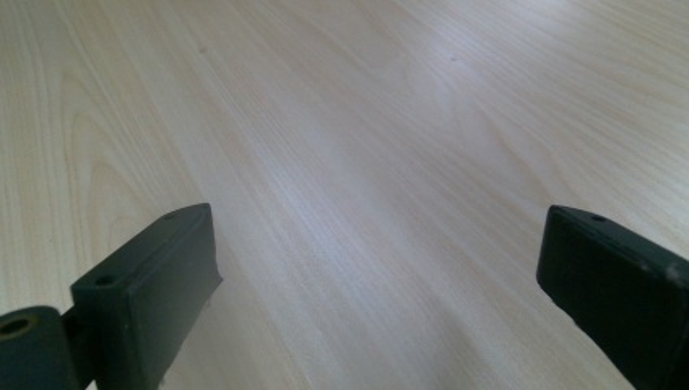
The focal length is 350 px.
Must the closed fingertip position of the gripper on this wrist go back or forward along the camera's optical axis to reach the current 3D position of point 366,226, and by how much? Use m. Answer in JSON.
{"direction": "forward", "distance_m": 0.049}

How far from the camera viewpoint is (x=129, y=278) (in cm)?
6.1

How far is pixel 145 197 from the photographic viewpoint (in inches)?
6.56

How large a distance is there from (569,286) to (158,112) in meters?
0.20

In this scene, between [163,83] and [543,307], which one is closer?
[543,307]

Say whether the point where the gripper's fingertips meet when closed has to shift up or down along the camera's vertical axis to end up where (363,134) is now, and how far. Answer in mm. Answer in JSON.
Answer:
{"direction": "up", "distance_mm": 39}

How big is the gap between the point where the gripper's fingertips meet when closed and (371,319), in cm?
5.1

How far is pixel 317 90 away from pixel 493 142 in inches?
4.05

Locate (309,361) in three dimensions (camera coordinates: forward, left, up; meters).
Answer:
(0.132, 0.013, -0.063)

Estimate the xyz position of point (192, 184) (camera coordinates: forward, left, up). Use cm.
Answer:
(17.2, 7.4, 0.5)

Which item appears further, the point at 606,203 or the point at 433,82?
the point at 433,82

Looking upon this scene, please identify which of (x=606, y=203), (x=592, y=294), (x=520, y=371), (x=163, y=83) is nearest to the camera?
(x=592, y=294)

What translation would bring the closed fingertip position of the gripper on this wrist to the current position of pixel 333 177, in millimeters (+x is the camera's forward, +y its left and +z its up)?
(63, 14, 15)

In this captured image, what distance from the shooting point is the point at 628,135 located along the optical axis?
191 mm

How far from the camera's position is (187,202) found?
0.17 metres

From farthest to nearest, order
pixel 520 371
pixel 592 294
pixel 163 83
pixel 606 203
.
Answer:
pixel 163 83 > pixel 606 203 > pixel 520 371 > pixel 592 294

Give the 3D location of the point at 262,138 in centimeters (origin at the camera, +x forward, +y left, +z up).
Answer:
(18.8, 4.3, 3.0)

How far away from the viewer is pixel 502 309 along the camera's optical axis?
0.465 ft

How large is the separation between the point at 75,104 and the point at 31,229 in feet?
0.26

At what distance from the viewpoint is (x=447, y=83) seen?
8.35 inches

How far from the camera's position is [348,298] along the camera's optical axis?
144 mm

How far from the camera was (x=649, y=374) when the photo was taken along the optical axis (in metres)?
0.07

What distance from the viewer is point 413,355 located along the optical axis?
0.13 meters

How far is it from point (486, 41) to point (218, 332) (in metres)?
0.23

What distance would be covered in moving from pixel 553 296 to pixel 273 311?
99 millimetres

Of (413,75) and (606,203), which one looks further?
(413,75)
